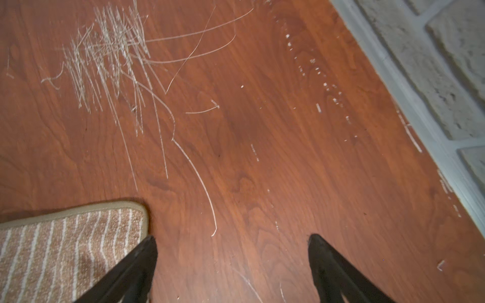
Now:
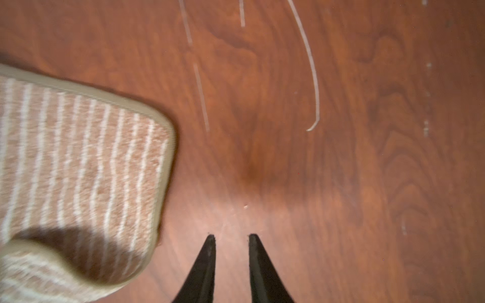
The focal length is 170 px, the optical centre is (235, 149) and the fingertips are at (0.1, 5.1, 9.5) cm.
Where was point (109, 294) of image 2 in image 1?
out of view
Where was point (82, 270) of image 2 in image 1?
out of view
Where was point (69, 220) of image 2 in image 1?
out of view
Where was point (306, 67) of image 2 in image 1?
[205, 197]
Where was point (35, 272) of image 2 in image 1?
out of view
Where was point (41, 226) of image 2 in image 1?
out of view
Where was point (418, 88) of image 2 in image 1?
[267, 203]
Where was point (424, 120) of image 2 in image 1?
[275, 221]
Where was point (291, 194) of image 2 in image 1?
[208, 282]
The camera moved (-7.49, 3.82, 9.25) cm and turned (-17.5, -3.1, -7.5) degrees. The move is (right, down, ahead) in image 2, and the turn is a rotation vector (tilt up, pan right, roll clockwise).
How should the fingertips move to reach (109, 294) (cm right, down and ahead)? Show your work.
Match in image 1: out of view, so can't triangulate
Estimated depth ≈ 14.4 cm
Right of the camera ≈ -10.7 cm
Down from the camera ≈ 11.5 cm
From the fingertips = (right, down, depth) - fingertips = (-10.7, 11.5, 14.4) - (0.1, 5.1, 9.5) = (-10.8, 6.4, 4.9) cm
Is that point where the fingertips would close? no
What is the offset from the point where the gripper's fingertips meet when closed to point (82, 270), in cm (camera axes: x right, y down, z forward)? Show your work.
Match in image 1: out of view, so can't triangulate
Estimated depth ≈ 14.7 cm
Right of the camera ≈ -13.3 cm
Down from the camera ≈ 9.8 cm
From the fingertips = (right, down, depth) - fingertips = (-13.3, 9.8, 14.7) - (0.1, 5.1, 9.5) = (-13.4, 4.7, 5.2) cm
Is that point where the fingertips would close? no
